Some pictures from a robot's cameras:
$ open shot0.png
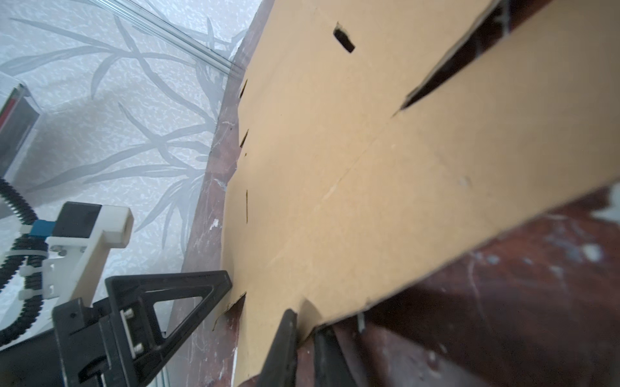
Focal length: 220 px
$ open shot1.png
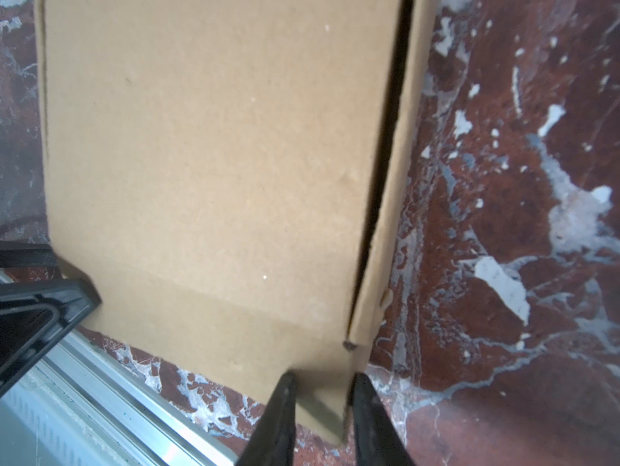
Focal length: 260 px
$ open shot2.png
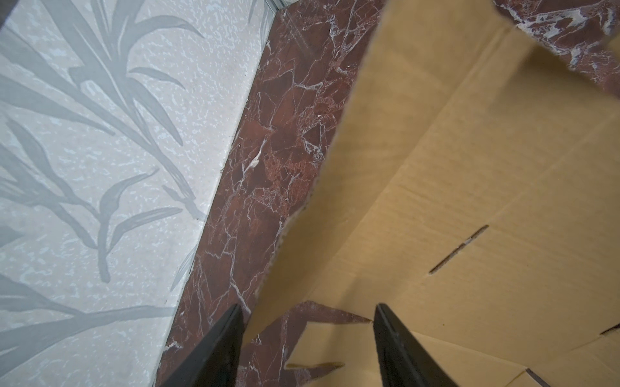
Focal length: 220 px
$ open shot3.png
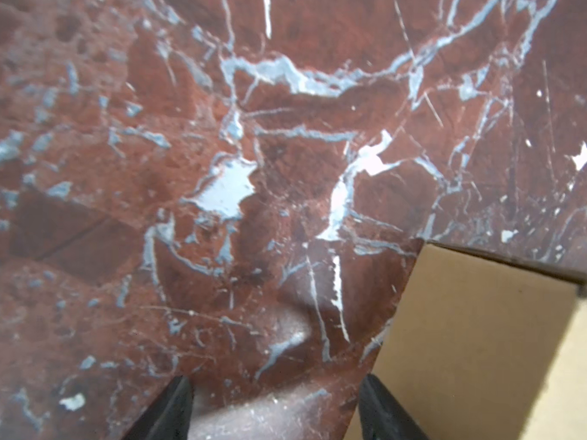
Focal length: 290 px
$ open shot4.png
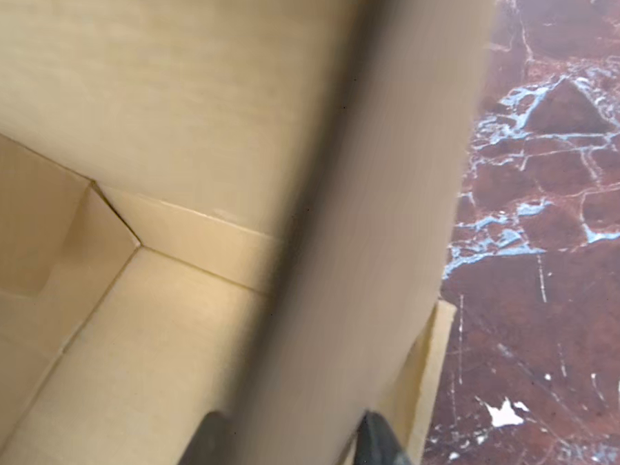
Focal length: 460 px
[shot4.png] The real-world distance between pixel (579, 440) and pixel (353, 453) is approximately thirteen centimetres.
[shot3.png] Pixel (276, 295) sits ten centimetres from the camera.
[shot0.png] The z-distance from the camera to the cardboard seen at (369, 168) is eight centimetres.
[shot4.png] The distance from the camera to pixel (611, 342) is twenty-one centimetres.
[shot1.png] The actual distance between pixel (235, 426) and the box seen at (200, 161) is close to fifteen centimetres.
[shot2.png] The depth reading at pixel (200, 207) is fifty-two centimetres.
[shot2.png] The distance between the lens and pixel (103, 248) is thirty-nine centimetres.
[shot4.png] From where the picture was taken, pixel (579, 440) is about nineteen centimetres away.
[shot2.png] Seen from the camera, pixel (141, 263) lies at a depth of forty-four centimetres.
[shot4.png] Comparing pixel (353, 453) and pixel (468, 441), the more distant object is pixel (468, 441).
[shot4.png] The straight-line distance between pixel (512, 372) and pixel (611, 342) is four centimetres.
